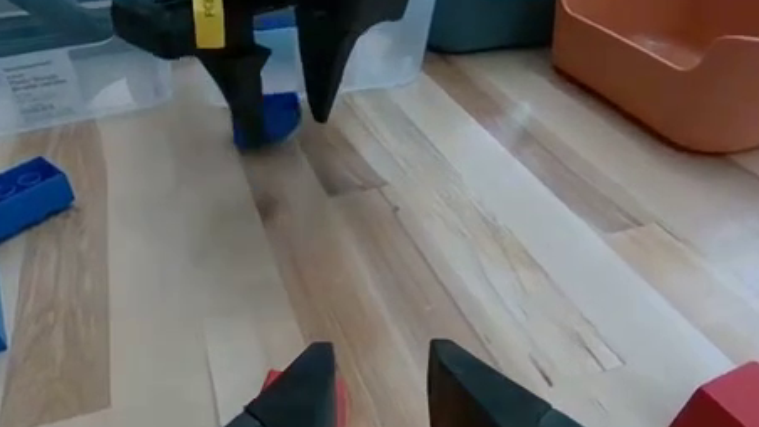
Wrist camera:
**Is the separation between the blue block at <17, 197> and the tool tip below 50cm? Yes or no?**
Yes

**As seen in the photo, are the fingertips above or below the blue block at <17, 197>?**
Below

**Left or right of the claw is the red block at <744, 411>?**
Right

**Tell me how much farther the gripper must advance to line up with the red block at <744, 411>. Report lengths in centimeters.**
6.2cm

